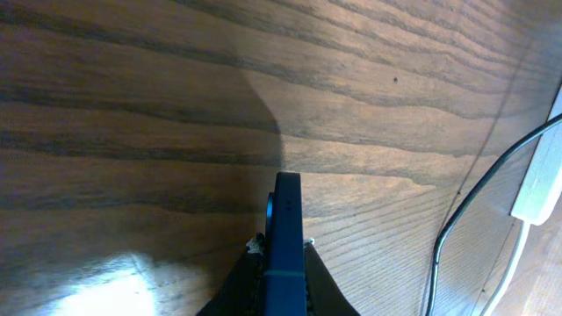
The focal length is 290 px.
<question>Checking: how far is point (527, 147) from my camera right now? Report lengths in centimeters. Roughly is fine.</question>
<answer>28</answer>
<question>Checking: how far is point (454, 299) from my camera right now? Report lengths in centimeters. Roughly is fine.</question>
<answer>30</answer>
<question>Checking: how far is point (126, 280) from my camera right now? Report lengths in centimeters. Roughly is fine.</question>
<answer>8</answer>
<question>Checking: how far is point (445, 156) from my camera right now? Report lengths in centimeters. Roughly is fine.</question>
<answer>18</answer>
